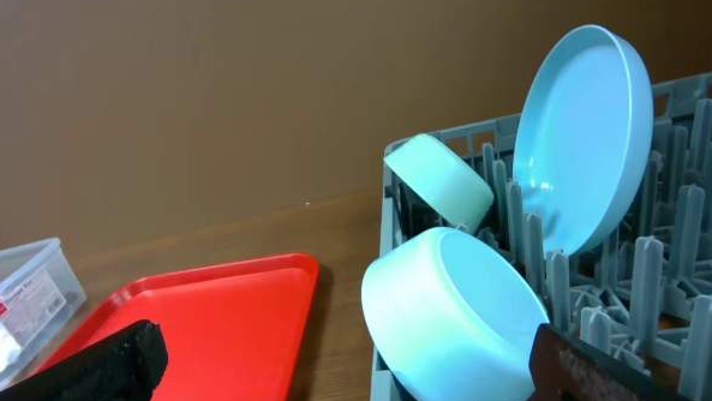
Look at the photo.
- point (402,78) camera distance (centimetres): 55.1
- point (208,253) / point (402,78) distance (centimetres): 37.9
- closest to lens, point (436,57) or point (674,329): point (674,329)
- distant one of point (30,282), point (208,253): point (208,253)
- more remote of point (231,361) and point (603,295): point (231,361)
